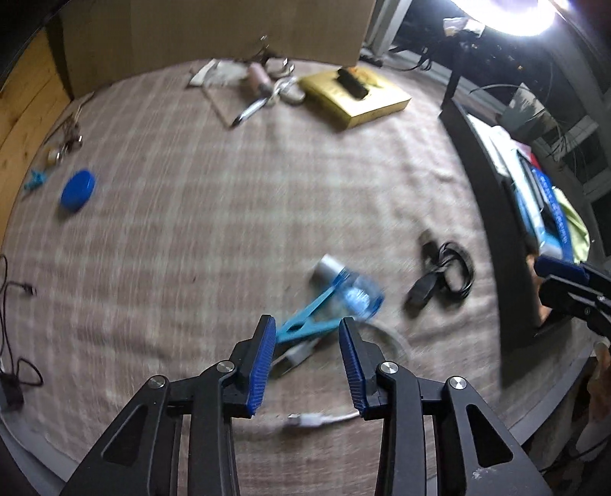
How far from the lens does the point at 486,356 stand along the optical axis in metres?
0.19

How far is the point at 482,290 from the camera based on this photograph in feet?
0.69

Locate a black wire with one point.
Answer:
(27, 289)

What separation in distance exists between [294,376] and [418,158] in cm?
27.6

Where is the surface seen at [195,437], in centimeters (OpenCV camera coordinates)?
(-2.8, 4.6, 4.2)

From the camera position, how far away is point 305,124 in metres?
0.24

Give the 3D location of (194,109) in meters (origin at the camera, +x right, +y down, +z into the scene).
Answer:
(-0.137, -0.182, 0.222)

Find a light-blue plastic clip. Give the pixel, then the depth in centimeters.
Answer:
(305, 324), 16.0 centimeters

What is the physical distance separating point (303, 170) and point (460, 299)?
8.02 inches

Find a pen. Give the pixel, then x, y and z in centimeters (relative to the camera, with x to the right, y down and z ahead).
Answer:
(248, 110), at (-6.3, -16.4, 21.9)

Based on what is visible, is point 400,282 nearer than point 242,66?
Yes

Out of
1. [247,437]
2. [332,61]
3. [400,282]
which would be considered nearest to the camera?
[247,437]

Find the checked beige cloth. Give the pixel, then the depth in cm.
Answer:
(229, 229), 18.7 cm

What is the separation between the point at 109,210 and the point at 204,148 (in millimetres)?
118

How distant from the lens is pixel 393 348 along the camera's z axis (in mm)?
178

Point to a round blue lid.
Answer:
(78, 190)

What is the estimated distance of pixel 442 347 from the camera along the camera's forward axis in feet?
0.61

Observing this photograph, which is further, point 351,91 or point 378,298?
point 351,91

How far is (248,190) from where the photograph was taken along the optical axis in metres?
0.20

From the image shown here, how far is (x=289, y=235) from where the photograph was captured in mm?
194

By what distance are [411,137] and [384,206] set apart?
0.13 m

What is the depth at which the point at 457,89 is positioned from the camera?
382 mm

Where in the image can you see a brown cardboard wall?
(214,34)
